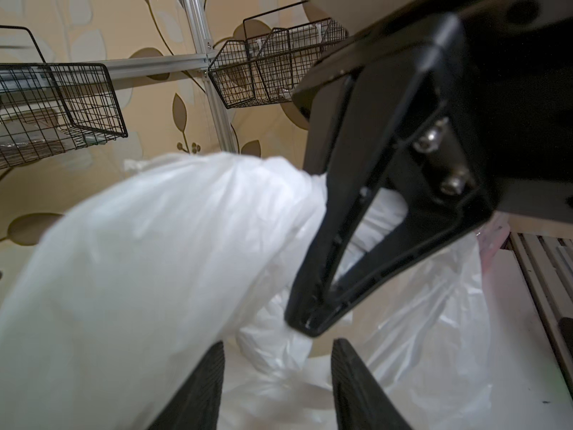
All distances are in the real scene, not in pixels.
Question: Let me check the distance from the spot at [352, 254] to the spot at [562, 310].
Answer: 50.4 cm.

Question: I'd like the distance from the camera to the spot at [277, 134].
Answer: 68.2 cm.

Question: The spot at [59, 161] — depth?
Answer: 40.3 cm.

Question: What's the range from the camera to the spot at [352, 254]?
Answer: 9.4 cm.

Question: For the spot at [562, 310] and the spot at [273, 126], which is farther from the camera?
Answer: The spot at [273, 126].

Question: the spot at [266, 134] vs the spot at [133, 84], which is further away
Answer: The spot at [266, 134].

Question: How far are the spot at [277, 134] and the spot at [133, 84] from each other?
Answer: 35.4 cm.

